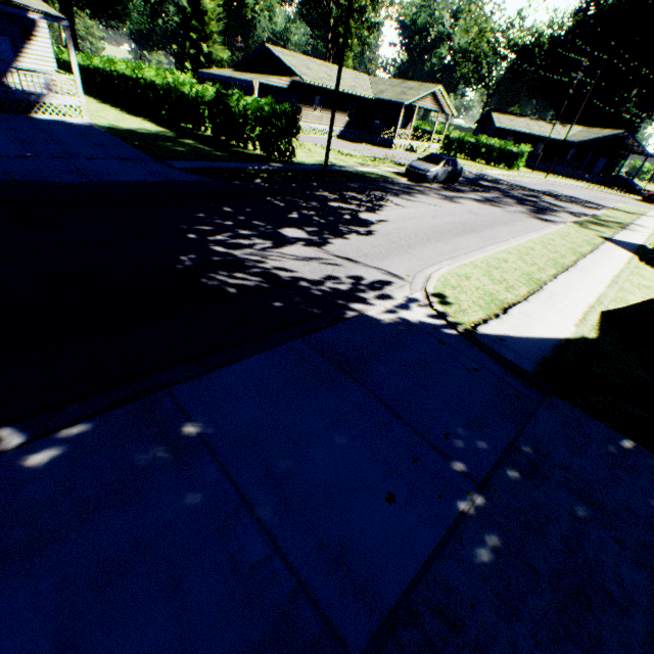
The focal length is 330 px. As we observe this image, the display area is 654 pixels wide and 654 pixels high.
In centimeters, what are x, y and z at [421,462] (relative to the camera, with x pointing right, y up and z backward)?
(110, -157, -379)

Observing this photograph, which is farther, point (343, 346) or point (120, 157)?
point (120, 157)

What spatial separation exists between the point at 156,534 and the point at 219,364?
2.18 m

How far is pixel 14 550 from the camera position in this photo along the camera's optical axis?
2486 mm

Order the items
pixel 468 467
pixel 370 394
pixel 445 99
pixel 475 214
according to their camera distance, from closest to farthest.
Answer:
pixel 468 467, pixel 370 394, pixel 475 214, pixel 445 99

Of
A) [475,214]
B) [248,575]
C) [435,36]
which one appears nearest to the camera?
[248,575]

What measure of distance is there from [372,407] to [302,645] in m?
2.43

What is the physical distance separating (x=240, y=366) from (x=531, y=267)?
9.78 metres

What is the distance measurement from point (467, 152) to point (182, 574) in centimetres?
5272

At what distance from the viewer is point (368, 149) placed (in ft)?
106

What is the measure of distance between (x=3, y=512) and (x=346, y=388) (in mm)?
3511

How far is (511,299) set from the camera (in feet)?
25.8

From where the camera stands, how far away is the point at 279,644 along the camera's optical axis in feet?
7.70

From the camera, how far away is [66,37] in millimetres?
16922

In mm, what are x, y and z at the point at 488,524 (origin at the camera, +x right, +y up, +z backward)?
(1656, -2022, -3344)

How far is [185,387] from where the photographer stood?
408 centimetres

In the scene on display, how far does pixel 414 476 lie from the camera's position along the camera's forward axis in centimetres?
362

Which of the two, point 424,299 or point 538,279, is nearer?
point 424,299

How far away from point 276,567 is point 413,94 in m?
43.0

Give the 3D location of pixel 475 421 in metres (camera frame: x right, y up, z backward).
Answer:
(2.04, -1.29, -4.48)

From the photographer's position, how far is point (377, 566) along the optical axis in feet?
9.37

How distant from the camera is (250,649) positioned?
2297 mm
